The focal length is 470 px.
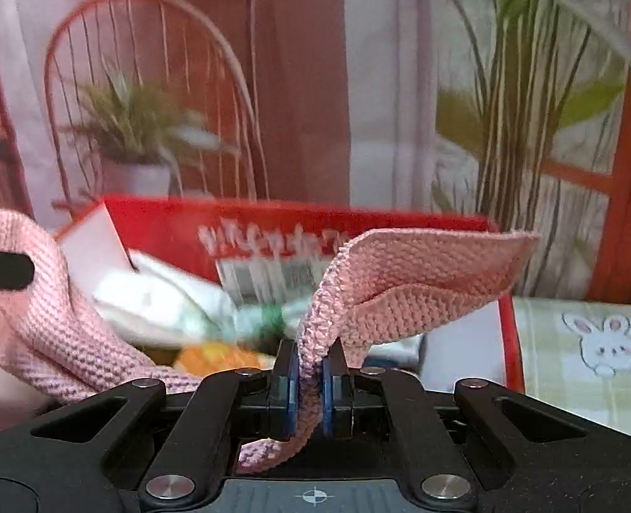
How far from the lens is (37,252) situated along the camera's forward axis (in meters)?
0.21

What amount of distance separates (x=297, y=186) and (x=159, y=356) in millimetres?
299

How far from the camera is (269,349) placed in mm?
319

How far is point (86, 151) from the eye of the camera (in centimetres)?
68.1

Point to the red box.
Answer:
[394,217]

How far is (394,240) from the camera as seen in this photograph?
0.14 meters

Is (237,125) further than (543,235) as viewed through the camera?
Yes

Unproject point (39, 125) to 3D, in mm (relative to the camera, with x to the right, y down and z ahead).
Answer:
(-486, -227, 699)

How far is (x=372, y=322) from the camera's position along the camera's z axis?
0.461ft

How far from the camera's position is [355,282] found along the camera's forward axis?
0.14 m

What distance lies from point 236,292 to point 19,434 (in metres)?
0.31

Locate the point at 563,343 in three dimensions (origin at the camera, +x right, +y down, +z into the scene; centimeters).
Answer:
(22.0, 7.8, 37.0)

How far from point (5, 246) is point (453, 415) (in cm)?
22.0

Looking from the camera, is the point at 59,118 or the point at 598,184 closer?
the point at 598,184

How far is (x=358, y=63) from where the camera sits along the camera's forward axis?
0.45 meters

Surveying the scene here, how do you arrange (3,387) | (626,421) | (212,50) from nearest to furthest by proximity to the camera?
(3,387), (626,421), (212,50)

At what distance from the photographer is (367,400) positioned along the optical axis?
0.09 meters

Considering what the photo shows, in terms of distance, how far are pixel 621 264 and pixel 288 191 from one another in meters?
0.40
